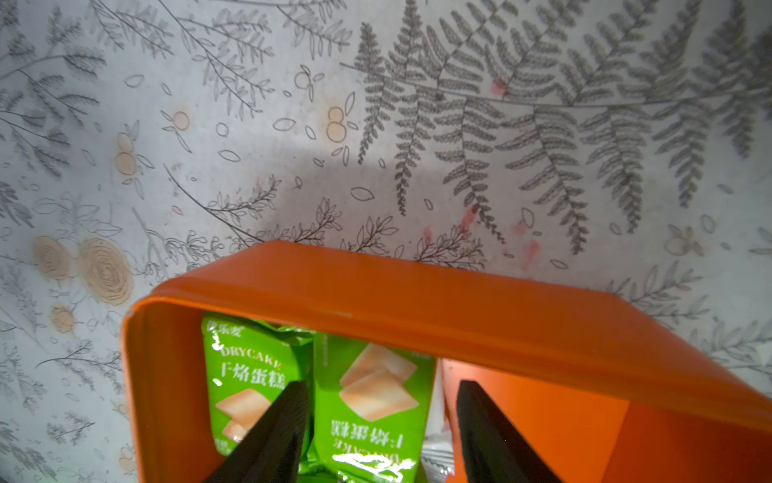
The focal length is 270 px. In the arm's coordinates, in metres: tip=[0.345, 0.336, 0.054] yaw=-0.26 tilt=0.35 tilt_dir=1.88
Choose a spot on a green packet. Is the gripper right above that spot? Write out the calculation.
Green packet: at (375, 440)
Going straight down, the gripper lands at: (385, 389)
Error right in the picture: about -0.004 m
Error up in the picture: about -0.023 m
Picture right, in the arm's axes = (cos(yaw), sin(yaw)) = (cos(-0.26), sin(-0.26)) = (0.966, -0.257)
Picture up, in the arm's axes = (-sin(yaw), cos(yaw)) = (0.257, 0.966)
Move = error right * picture right + error up * picture up = -0.004 * (0.966, -0.257) + (-0.023) * (0.257, 0.966) = (-0.010, -0.021) m
New position = tip + move = (0.345, 0.336) + (-0.010, -0.021) = (0.335, 0.315) m
Length of the move = sqrt((-0.010)^2 + (-0.021)^2) = 0.023 m
Lined up (within 0.02 m)? 0.023 >= 0.02, so no
